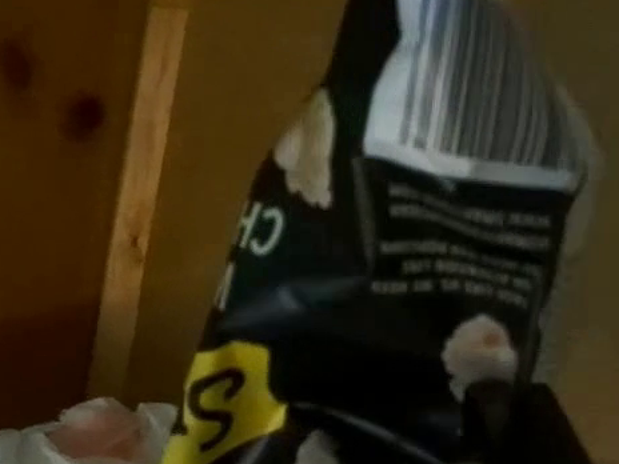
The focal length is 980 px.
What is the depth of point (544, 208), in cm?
14.6
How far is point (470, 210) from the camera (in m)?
0.14
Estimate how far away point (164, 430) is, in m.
0.37
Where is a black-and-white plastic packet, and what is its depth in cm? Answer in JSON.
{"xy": [418, 194], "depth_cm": 14.3}
